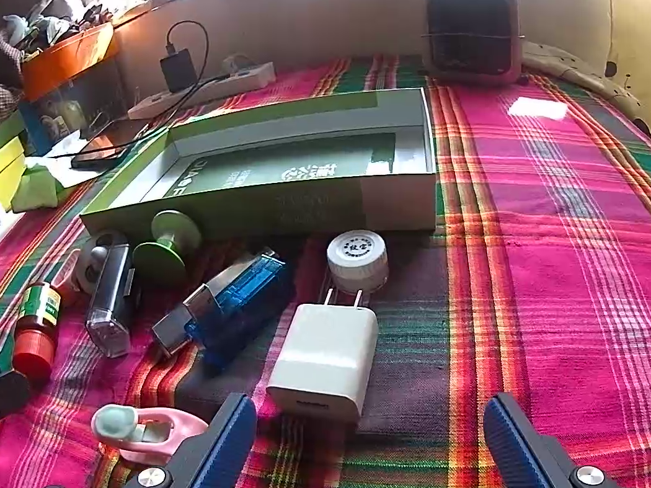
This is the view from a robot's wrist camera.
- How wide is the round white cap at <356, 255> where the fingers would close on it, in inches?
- ~1.0 inches
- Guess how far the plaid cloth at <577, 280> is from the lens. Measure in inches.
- ~6.5 inches
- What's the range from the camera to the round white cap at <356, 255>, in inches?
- ~6.6 inches
